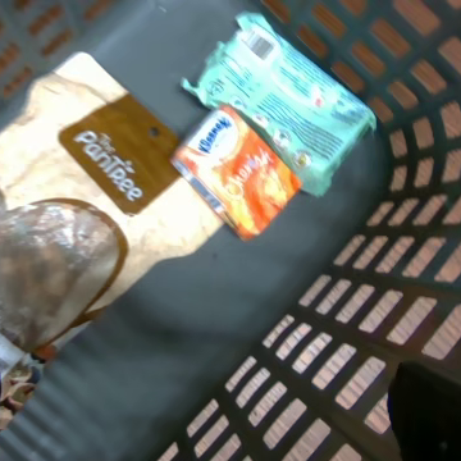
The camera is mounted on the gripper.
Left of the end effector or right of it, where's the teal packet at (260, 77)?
right
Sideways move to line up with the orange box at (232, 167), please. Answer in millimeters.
right 27mm
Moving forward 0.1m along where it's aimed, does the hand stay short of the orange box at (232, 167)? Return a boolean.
true
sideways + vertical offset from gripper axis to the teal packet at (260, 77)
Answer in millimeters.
right 48mm, then up 42mm
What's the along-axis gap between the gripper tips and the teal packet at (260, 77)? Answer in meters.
roughly 0.226m
